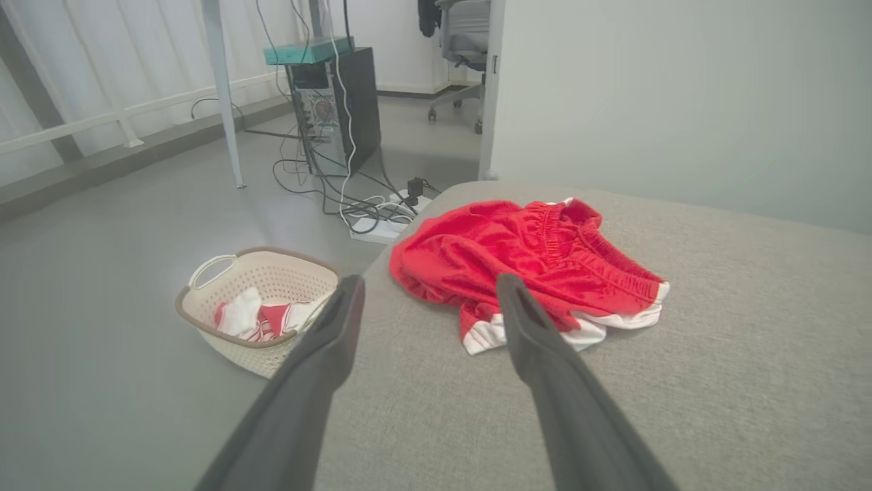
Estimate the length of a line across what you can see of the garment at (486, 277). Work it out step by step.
Actual size ≈ 22.7 cm
Edge pixels: (397, 281), (649, 271)
Size in pixels = √((649 - 397)² + (281 - 271)²) = 252 px
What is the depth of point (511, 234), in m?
0.328
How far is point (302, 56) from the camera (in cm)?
108.1
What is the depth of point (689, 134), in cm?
64.5
